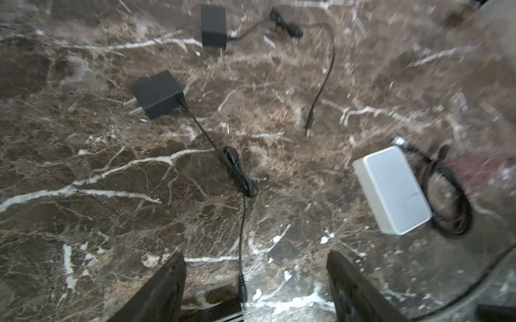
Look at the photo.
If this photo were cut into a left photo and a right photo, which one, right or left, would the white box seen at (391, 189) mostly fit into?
Right

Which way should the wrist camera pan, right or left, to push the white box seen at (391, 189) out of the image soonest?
Left

